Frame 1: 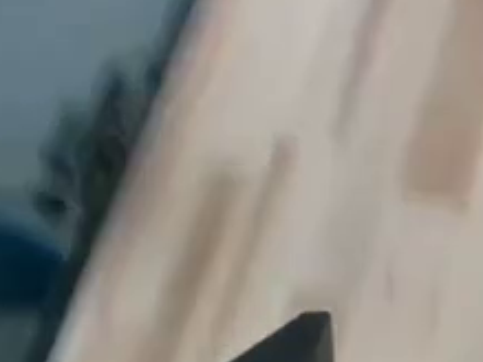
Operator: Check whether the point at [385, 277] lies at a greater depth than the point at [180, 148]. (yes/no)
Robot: no
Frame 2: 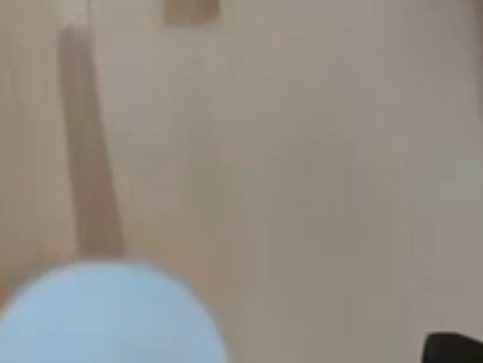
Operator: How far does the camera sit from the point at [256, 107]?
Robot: approx. 21.5 cm
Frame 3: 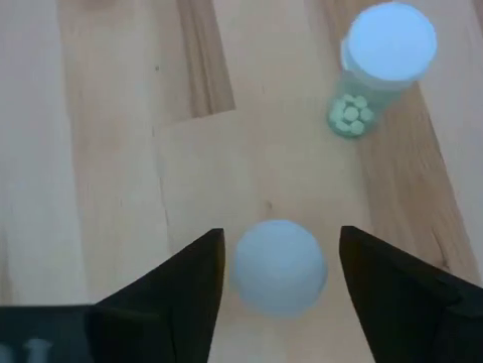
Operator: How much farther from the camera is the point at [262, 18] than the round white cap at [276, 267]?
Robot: approx. 8.4 cm
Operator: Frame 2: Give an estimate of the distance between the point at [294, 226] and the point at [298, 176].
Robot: approx. 1.4 cm
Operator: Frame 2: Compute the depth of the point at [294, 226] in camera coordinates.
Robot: approx. 21.8 cm
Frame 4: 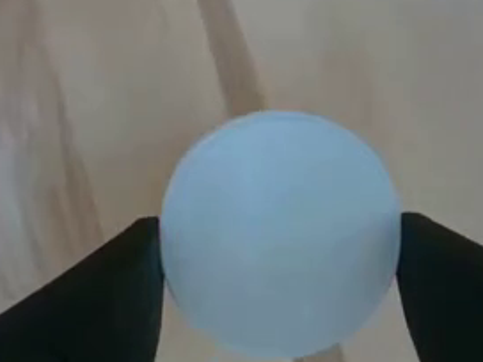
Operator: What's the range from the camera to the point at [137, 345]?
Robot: approx. 8.7 cm
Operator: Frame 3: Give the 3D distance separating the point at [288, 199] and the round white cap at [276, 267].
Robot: approx. 6.8 cm
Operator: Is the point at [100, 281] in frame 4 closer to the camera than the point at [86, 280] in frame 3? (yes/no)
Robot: yes
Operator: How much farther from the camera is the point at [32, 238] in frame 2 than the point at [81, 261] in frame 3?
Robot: 3.2 cm
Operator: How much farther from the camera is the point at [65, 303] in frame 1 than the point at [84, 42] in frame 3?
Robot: 31.9 cm
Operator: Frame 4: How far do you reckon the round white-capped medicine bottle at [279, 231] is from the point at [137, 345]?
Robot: approx. 3.0 cm
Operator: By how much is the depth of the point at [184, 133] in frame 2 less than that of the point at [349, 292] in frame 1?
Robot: 22.1 cm
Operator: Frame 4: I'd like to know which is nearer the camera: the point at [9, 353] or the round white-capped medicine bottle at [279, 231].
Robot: the point at [9, 353]
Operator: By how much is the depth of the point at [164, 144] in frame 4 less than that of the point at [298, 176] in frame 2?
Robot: 5.2 cm
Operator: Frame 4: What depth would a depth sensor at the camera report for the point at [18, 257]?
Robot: approx. 16.7 cm
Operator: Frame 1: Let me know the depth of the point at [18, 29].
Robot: approx. 194.8 cm
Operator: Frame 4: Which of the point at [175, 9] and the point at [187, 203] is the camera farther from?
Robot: the point at [175, 9]
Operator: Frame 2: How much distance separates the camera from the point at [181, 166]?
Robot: approx. 20.7 cm
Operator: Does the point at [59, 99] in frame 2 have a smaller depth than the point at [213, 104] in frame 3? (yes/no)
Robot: no
